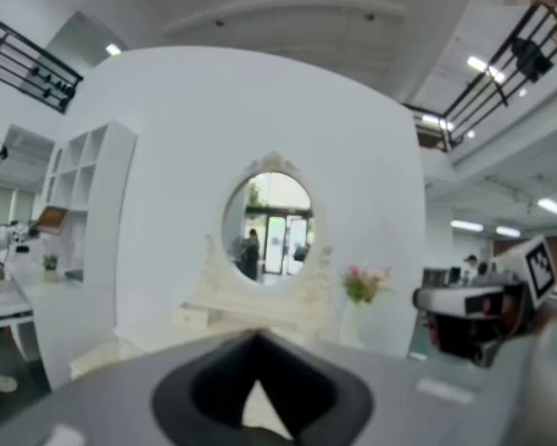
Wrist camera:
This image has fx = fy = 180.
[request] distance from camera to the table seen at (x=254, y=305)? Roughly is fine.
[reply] 826 mm
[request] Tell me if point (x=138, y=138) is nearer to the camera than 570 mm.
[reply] no
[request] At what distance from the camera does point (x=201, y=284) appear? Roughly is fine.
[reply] 858 mm
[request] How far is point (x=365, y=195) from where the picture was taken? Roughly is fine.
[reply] 890 mm
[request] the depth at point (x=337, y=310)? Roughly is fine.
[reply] 797 mm
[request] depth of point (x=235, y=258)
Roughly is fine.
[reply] 912 mm
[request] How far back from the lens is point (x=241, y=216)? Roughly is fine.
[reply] 944 mm
